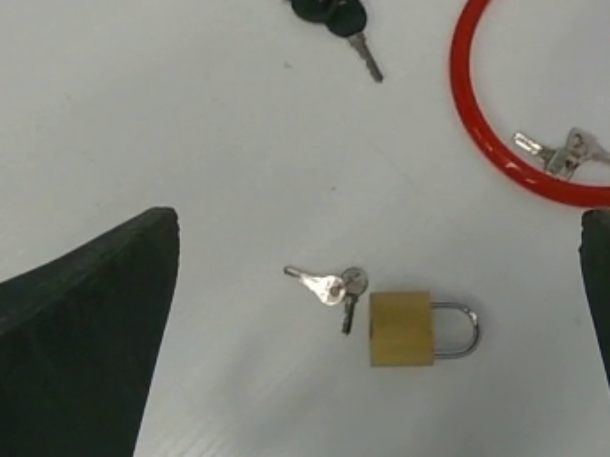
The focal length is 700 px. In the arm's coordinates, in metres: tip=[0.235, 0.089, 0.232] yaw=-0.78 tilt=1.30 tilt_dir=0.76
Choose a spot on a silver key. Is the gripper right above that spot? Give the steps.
Silver key: at (561, 162)
Spot straight below the gripper: (337, 358)
Offset right in the picture ≈ 0.126 m
Offset up in the picture ≈ 0.110 m
Picture right, in the arm's axes = (cos(yaw), sin(yaw)) = (cos(-0.78), sin(-0.78)) = (0.711, -0.703)
Picture up, in the arm's axes = (-sin(yaw), cos(yaw)) = (0.703, 0.711)
Move = offset right × picture right + offset up × picture up = 0.126 × (0.711, -0.703) + 0.110 × (0.703, 0.711) = (0.167, -0.010) m
Target = tip + move = (0.235, 0.089) + (0.167, -0.010) = (0.402, 0.079) m
Length of the move = √(0.167² + (-0.010)²) = 0.167 m
Lined up (within 0.02 m)? 0.167 ≥ 0.02, so no
